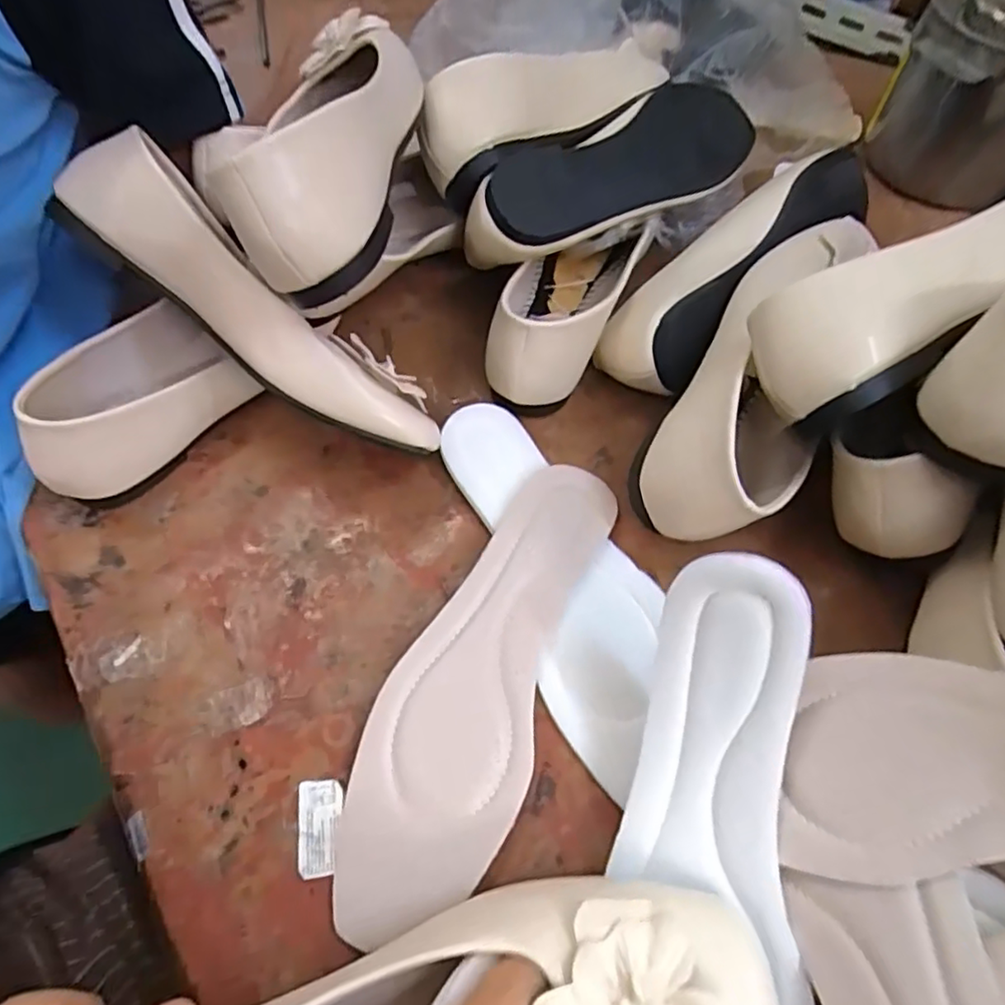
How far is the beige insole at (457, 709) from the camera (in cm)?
31.8
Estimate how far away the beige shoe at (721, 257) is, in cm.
41.9
